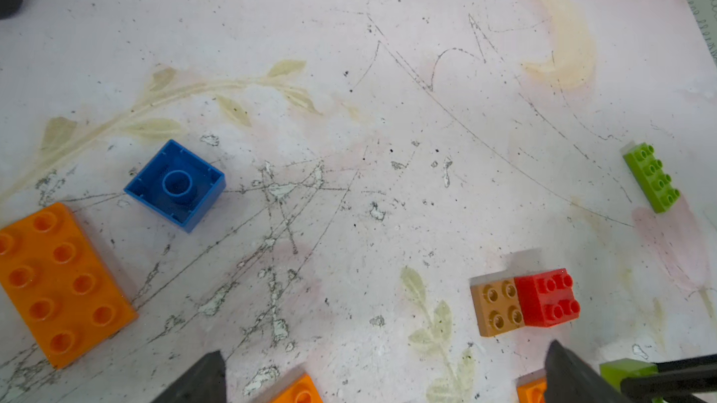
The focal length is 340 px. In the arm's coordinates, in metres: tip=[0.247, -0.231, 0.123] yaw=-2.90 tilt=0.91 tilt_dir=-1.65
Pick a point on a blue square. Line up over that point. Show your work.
Blue square: pixel (176, 186)
Spot straight below the gripper: (315, 347)
Offset right in the picture ≈ -0.081 m
Offset up in the picture ≈ 0.076 m
Picture right, in the arm's axes = (cos(yaw), sin(yaw)) = (cos(-2.90), sin(-2.90)) = (-0.971, -0.239)
Picture up, in the arm's axes = (-sin(yaw), cos(yaw)) = (0.239, -0.971)
Move = offset right × picture right + offset up × picture up = -0.081 × (-0.971, -0.239) + 0.076 × (0.239, -0.971) = (0.097, -0.054) m
Target = tip + move = (0.247, -0.231) + (0.097, -0.054) = (0.344, -0.285) m
Distance to move = √(0.097² + (-0.054)²) = 0.111 m
Already lined up (within 0.02 m)? 0.111 ≥ 0.02, so no
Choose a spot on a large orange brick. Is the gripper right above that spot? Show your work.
Large orange brick: pixel (54, 284)
Spot straight below the gripper: (315, 347)
Offset right in the picture ≈ -0.120 m
Offset up in the picture ≈ 0.027 m
Picture right, in the arm's axes = (cos(yaw), sin(yaw)) = (cos(-2.90), sin(-2.90)) = (-0.971, -0.239)
Picture up, in the arm's axes = (-sin(yaw), cos(yaw)) = (0.239, -0.971)
Move = offset right × picture right + offset up × picture up = -0.120 × (-0.971, -0.239) + 0.027 × (0.239, -0.971) = (0.123, 0.002) m
Target = tip + move = (0.247, -0.231) + (0.123, 0.002) = (0.370, -0.229) m
Distance to move = √(0.123² + 0.002²) = 0.123 m
Lined up (within 0.02 m)? 0.123 ≥ 0.02, so no
